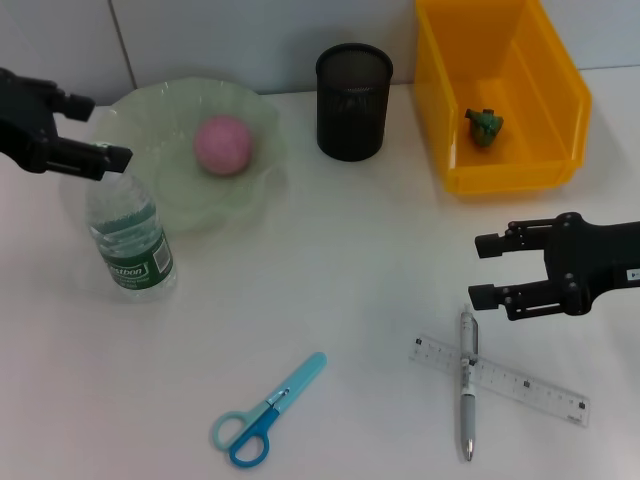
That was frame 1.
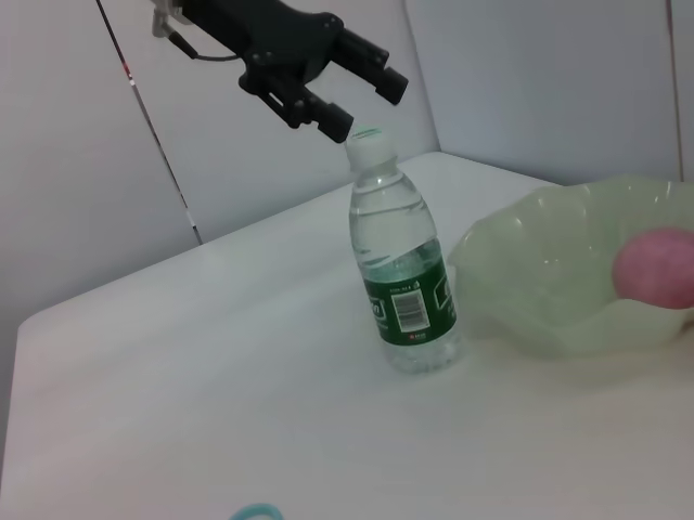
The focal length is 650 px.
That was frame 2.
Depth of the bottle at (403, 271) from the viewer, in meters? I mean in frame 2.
0.442 m
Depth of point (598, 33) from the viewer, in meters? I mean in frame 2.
0.604 m
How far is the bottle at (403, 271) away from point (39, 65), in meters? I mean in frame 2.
0.557 m
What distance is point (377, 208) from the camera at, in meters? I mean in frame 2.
0.435 m
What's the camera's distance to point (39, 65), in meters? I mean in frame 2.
0.761 m
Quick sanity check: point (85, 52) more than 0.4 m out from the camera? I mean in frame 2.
Yes
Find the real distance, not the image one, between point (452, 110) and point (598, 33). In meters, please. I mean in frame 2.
0.284 m
